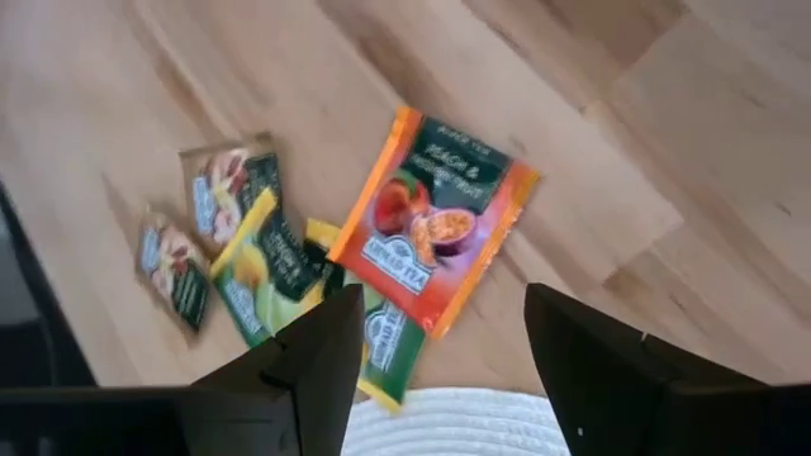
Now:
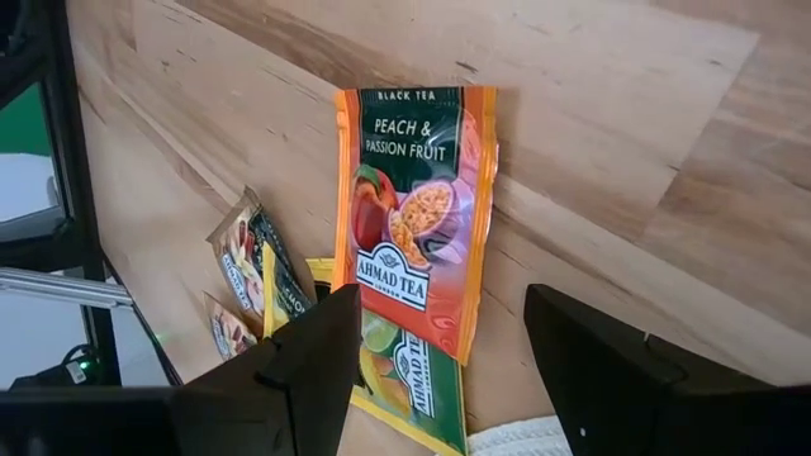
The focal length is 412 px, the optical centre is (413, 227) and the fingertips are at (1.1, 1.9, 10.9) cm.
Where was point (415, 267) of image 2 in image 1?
[422, 263]
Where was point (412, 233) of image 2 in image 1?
[431, 239]
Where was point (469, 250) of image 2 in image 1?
[472, 266]
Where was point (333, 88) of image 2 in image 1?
[400, 99]
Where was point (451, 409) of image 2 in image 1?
[403, 369]
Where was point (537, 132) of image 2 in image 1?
[548, 210]
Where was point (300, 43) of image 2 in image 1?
[379, 46]
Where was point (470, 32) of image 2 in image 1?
[533, 126]
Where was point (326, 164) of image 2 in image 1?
[362, 150]
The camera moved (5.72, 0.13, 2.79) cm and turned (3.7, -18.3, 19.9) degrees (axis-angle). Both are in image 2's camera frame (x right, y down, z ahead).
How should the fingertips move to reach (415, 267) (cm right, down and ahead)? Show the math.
Same point in image 1: (422, 263)
Lens distortion: small
Corrected for the turn = (422, 263) rotated by (-3.7, 18.3, -19.9) degrees = (575, 263)
Shift in x = 575 - 415 = 160 px
Pixels from centre = 575 - 413 = 162 px
Depth = (focal length * move right - pixels from centre * move ahead) / shift = (412 * 5.72 - 162 * 2.79) / 160 = (2356.64 - 451.98) / 160 = 1904.66 / 160 = 11.9 cm
Right of the camera = (x - centre x) * depth / focal length = (415 - 413) * 11.9 / 412 = 0.1 cm
Down from the camera = (y - centre y) * depth / focal length = (267 - 227) * 11.9 / 412 = 1.2 cm
From the fingertips = (right, down, depth) - fingertips = (0.1, 1.2, 11.9) - (1.1, 1.9, 10.9) = (-1.0, -0.7, 1.0) cm
If I closed now, would that point be between the fingertips? maybe
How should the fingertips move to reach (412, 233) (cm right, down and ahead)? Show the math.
Same point in image 1: (431, 239)
Lens distortion: small
Corrected for the turn = (431, 239) rotated by (-3.7, 18.3, -19.9) degrees = (575, 236)
Shift in x = 575 - 412 = 163 px
Pixels from centre = 575 - 413 = 162 px
Depth = (focal length * move right - pixels from centre * move ahead) / shift = (412 * 5.72 - 162 * 2.79) / 163 = (2356.64 - 451.98) / 163 = 1904.66 / 163 = 11.7 cm
Right of the camera = (x - centre x) * depth / focal length = (412 - 413) * 11.7 / 412 = 0.0 cm
Down from the camera = (y - centre y) * depth / focal length = (233 - 227) * 11.7 / 412 = 0.2 cm
From the fingertips = (right, down, depth) - fingertips = (0.0, 0.2, 11.7) - (1.1, 1.9, 10.9) = (-1.1, -1.7, 0.8) cm
If I closed now, would that point be between the fingertips? maybe
